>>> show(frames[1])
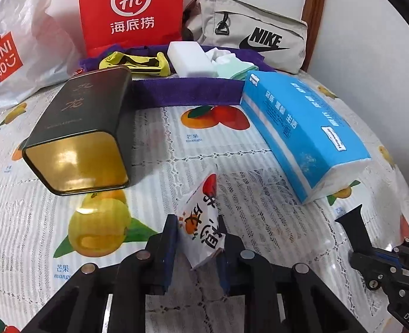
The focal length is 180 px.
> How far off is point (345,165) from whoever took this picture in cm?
11.1 cm
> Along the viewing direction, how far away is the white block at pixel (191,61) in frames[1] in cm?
23.8 cm
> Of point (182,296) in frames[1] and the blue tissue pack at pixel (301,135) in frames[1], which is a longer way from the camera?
the blue tissue pack at pixel (301,135) in frames[1]
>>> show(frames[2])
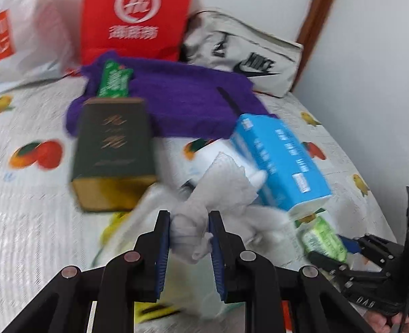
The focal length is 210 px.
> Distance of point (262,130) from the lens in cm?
27.8 cm
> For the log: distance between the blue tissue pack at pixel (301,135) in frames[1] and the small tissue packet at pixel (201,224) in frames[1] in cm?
10.8 cm
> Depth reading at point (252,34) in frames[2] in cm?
43.3 cm
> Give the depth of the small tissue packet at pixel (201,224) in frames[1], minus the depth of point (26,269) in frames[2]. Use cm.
-2.4 cm
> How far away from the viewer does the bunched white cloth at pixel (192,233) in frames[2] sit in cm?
10.9 cm
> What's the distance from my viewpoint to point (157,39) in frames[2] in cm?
38.2 cm
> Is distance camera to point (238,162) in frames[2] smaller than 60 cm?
yep
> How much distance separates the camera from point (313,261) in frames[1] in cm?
11.1 cm
